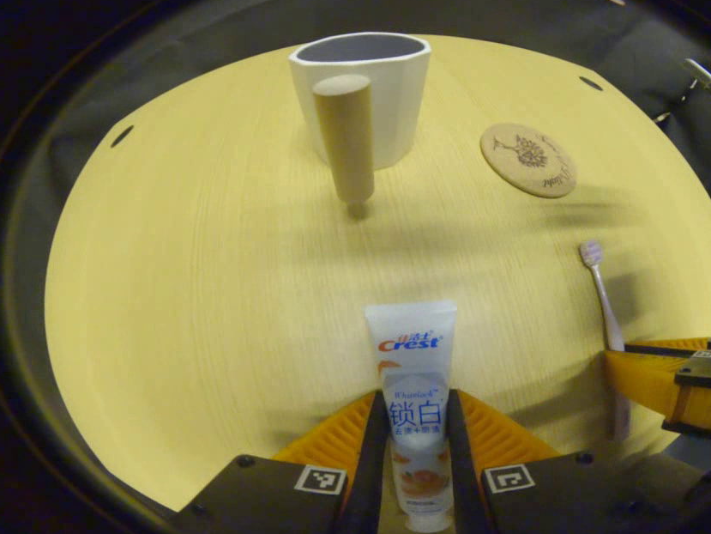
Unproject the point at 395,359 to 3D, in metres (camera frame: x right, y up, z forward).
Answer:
(0.020, -0.055, 0.136)

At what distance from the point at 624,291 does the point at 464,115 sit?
0.764 feet

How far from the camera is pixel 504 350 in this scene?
0.466 feet

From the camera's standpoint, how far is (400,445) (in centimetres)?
11.2

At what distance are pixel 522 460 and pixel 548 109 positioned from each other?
37.5 cm

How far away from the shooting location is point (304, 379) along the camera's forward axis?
150mm

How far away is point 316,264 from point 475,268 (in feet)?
0.331

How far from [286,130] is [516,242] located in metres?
0.222

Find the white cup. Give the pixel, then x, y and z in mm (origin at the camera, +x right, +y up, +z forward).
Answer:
(379,87), at (6, 112, 121)

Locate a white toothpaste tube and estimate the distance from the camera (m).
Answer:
(412, 357), 0.135 m

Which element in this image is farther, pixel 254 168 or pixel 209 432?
pixel 254 168

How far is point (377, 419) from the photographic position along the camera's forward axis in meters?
0.112

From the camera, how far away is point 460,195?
0.179 metres

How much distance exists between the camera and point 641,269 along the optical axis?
14.4 centimetres

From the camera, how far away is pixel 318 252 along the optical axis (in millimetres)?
175

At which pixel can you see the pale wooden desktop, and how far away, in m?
(210, 293), 0.174 m

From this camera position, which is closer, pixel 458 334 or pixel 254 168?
pixel 458 334

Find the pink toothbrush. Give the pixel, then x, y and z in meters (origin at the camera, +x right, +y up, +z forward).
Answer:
(603, 297), at (0.178, -0.023, 0.138)

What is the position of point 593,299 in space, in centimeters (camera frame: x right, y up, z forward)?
(17.1, -2.5, 14.4)

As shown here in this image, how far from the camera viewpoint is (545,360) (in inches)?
5.35

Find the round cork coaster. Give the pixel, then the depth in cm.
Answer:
(528,160), 18.3 cm
